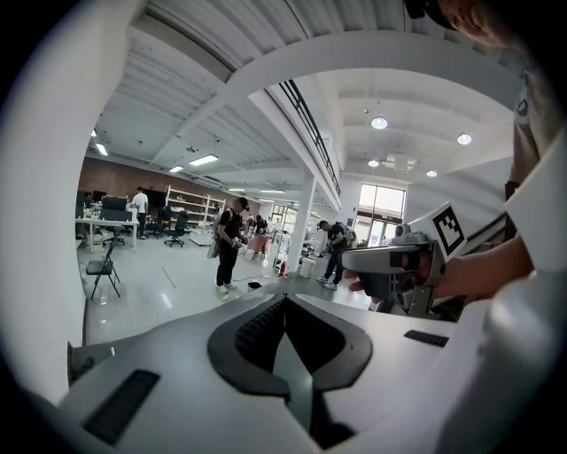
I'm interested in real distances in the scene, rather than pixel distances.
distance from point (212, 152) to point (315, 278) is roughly 418 centimetres
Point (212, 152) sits 305 centimetres from the camera.
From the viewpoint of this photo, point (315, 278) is 302 centimetres away.
